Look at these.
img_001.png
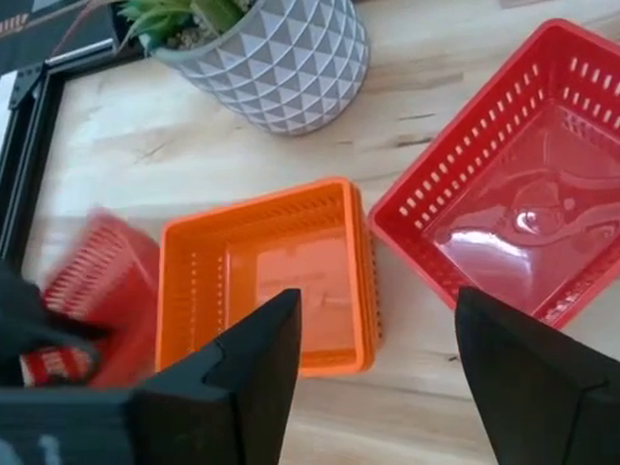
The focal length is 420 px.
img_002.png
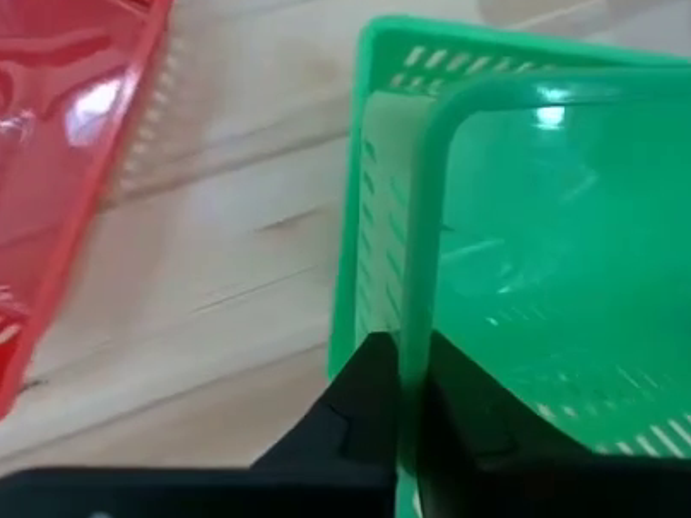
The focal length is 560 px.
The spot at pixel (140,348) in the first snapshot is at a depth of 38.5 centimeters.
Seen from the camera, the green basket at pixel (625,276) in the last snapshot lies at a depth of 17.7 centimeters.
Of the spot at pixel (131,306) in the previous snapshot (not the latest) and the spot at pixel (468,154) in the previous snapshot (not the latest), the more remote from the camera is the spot at pixel (131,306) in the previous snapshot (not the latest).
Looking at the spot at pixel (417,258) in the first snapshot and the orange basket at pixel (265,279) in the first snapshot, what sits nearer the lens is the spot at pixel (417,258) in the first snapshot.
